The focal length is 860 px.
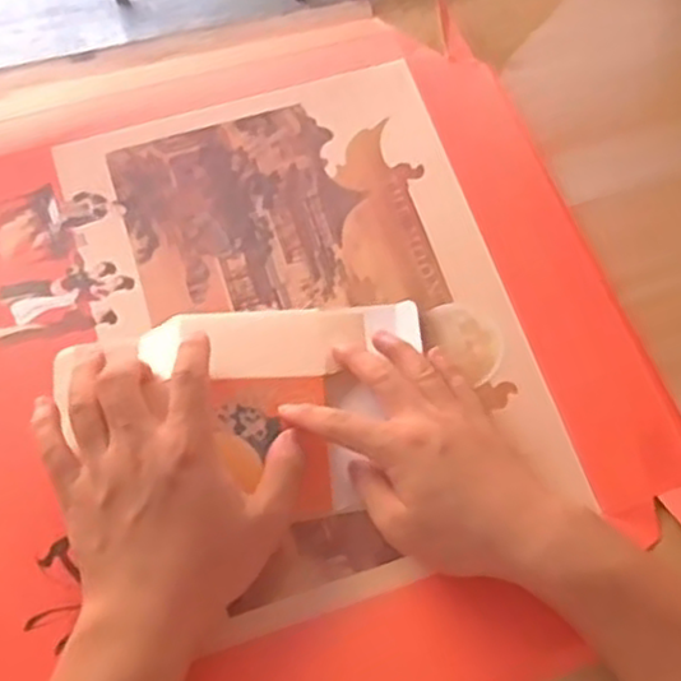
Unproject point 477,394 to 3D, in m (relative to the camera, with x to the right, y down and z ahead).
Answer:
(0.084, 0.033, 0.521)

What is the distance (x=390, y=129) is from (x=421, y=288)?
12.9cm

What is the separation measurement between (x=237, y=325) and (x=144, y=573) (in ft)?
0.562

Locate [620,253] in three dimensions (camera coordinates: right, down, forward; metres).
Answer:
(0.213, -0.067, 0.639)

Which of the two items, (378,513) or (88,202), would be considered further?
(88,202)

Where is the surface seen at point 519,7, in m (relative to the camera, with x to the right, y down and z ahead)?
(0.148, -0.271, 0.714)

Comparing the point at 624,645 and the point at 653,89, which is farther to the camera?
the point at 653,89

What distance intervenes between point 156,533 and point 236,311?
0.164 meters

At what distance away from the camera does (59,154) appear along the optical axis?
640 millimetres

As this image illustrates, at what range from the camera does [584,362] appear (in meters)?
0.533

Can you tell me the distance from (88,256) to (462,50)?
12.64 inches

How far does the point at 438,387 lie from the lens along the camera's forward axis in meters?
0.507

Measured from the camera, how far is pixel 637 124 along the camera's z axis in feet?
2.206

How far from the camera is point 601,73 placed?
0.686 m

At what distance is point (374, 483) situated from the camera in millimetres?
475

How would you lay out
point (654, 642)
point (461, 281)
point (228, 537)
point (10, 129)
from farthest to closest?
point (10, 129)
point (461, 281)
point (228, 537)
point (654, 642)

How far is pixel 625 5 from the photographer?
0.709 metres

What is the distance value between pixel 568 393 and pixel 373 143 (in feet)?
0.750

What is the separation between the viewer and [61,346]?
0.573 m

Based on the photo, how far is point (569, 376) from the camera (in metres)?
0.530

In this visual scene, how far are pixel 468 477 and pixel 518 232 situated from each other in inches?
8.10

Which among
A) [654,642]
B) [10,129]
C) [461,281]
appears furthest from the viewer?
[10,129]

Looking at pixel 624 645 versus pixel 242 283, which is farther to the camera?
pixel 242 283
